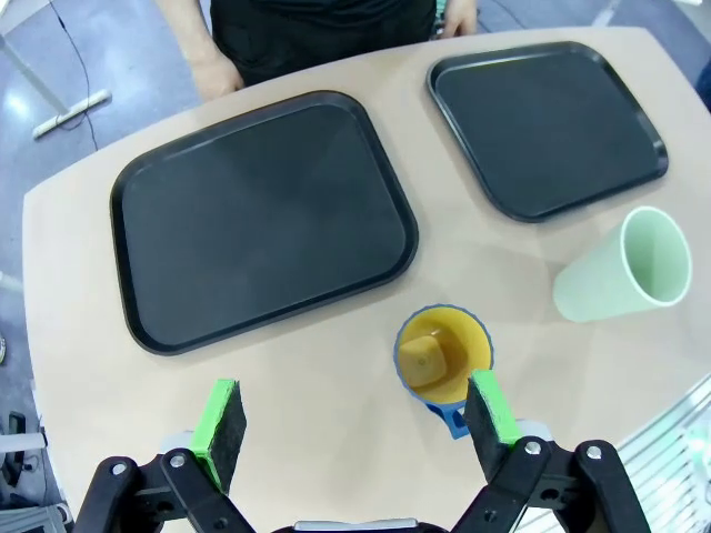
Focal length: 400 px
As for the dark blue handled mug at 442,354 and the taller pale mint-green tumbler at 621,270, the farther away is the dark blue handled mug.
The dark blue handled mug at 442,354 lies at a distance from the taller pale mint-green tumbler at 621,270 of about 7.6 in.
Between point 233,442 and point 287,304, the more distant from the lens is point 287,304.
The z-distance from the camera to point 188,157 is 18.5 in.
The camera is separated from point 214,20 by 20.1 in.
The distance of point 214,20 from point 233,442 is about 24.5 in.
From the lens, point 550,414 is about 15.4 in away.
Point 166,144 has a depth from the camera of 18.3 in.
